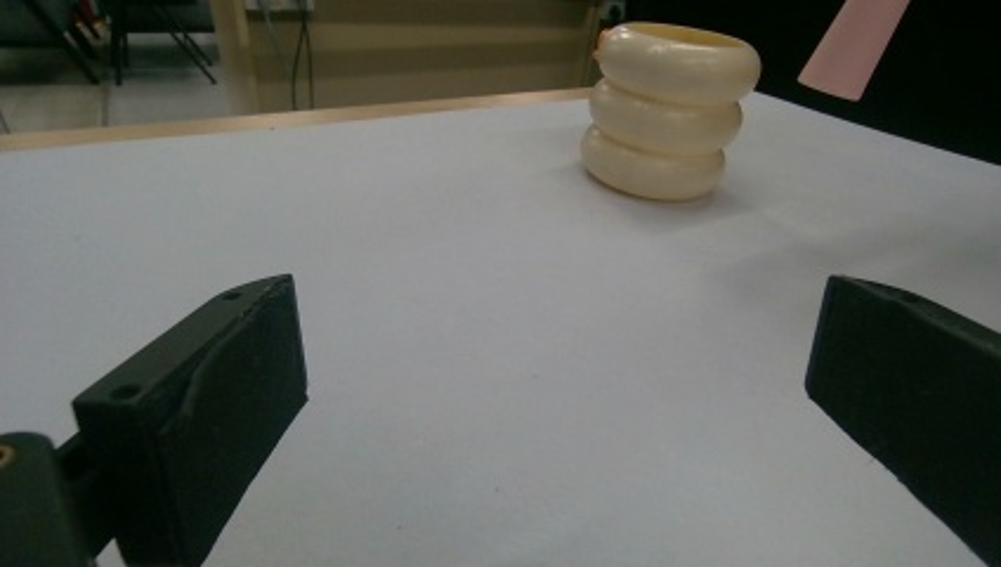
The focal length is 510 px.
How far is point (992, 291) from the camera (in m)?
0.30
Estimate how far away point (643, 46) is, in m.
0.31
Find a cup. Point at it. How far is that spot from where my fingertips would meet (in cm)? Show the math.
Where the fingertips would meet: pixel (546, 293), depth ≈ 11.2 cm
Cup: pixel (671, 112), depth ≈ 31.9 cm
Forward = object depth - fingertip depth = 31.9 - 11.2 = 20.7 cm
Right of the fingertips ≈ 9.7 cm
Down from the fingertips ≈ -10.9 cm
Straight-line distance = √(forward² + right² + down²) = √(20.7² + 9.7² + (-10.9)²) = 25.3 cm
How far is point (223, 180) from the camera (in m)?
0.32
